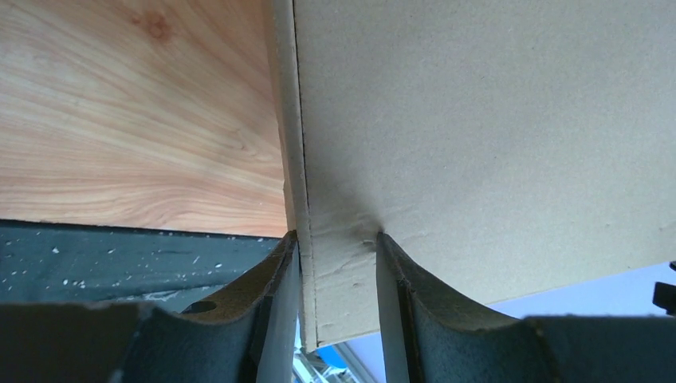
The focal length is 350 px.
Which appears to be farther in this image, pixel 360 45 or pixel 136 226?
pixel 136 226

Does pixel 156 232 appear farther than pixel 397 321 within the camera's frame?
Yes

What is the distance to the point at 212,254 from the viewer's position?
0.305 metres

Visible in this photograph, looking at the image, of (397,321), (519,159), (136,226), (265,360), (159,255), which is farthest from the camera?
(159,255)

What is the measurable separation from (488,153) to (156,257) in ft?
0.776

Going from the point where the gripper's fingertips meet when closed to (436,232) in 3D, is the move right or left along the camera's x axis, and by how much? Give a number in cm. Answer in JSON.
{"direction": "right", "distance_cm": 4.1}

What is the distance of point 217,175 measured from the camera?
239 millimetres

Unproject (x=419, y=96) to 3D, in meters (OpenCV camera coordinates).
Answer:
(0.025, -0.033, 0.116)

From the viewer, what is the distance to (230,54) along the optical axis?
7.10 inches

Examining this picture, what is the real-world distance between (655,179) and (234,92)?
24.0 cm

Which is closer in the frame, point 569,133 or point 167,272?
point 569,133

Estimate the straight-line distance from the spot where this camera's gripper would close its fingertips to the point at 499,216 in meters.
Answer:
0.073

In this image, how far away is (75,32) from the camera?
0.421ft

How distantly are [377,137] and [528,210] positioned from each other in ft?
0.296

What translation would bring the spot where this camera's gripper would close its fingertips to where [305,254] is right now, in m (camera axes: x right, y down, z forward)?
(-0.013, 0.006, -0.016)

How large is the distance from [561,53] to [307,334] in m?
0.153

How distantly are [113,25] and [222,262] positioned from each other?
236 mm

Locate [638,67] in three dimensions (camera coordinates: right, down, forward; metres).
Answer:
(0.121, -0.053, 0.140)

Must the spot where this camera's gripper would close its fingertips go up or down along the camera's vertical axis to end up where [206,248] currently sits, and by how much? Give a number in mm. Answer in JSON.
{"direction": "down", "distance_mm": 28}

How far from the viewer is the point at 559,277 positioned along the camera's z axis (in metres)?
0.200

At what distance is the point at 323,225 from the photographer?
0.129m

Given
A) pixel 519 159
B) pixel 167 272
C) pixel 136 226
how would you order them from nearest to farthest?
pixel 519 159 < pixel 136 226 < pixel 167 272

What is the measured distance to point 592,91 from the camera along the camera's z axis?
0.139m

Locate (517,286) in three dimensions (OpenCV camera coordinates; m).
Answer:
(0.096, 0.050, 0.188)

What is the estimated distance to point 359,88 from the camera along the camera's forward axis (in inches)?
4.28

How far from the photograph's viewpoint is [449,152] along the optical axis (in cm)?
13.0

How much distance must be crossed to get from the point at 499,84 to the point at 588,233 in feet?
0.393
